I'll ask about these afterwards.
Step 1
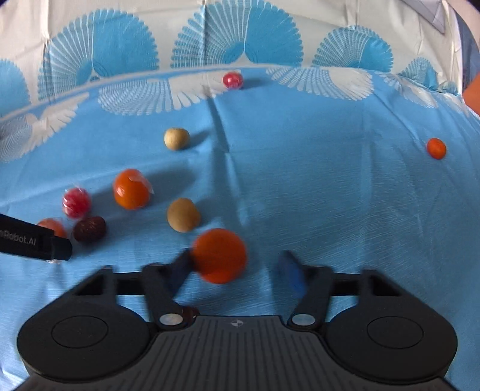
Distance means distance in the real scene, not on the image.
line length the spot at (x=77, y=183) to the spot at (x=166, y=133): 12 cm
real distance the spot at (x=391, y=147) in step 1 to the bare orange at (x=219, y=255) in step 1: 27 cm
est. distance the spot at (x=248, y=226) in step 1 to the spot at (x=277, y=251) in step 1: 3 cm
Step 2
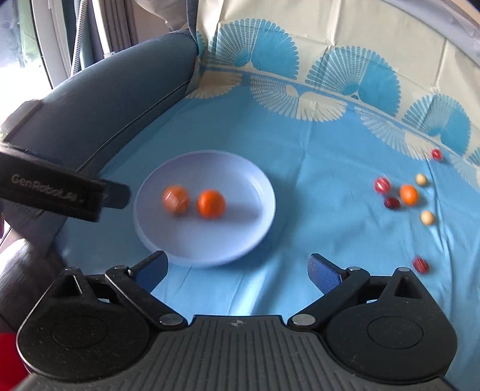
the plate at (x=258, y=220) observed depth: 29 cm
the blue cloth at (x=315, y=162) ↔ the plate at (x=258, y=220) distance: 17 cm
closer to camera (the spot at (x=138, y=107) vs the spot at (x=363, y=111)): The spot at (x=138, y=107)
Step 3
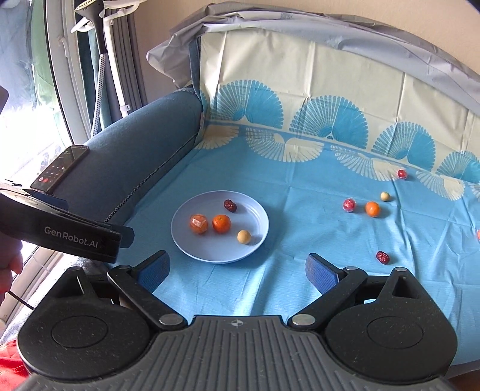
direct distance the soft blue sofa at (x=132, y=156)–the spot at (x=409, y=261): 66 cm
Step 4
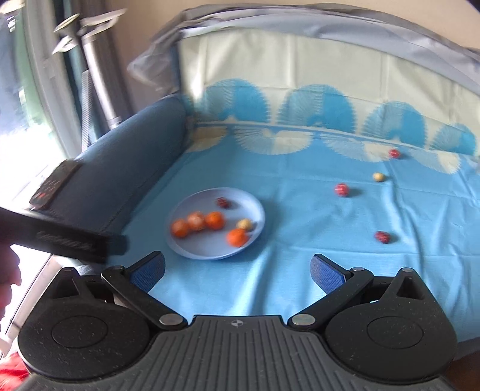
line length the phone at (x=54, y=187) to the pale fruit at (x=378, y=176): 75 cm
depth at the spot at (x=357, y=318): 5 cm
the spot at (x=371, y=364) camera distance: 3 cm
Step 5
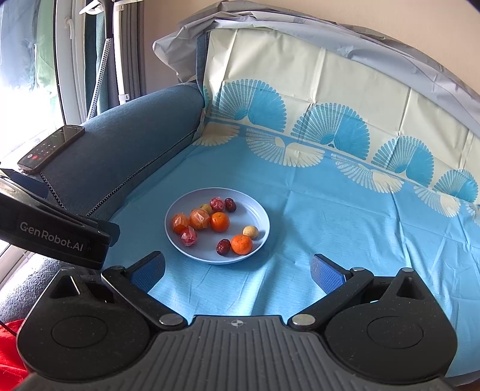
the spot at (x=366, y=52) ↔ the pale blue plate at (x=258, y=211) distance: 59 cm
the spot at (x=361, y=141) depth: 64 cm
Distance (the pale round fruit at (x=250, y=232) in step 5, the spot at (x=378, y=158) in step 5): 55 cm
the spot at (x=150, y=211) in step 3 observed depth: 47 cm
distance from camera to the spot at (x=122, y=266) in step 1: 15 cm
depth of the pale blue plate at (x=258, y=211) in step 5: 45 cm
